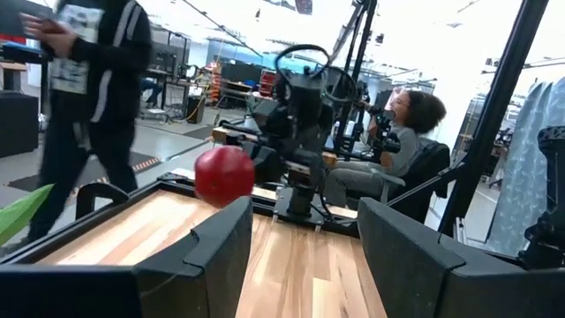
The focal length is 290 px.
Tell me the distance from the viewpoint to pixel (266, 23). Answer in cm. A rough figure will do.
499 centimetres
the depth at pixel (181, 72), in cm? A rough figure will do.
530 centimetres
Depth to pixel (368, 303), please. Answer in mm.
480 millimetres
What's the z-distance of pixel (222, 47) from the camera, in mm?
5194 millimetres
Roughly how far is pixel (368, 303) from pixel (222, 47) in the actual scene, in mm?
5406 millimetres
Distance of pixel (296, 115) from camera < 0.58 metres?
yes
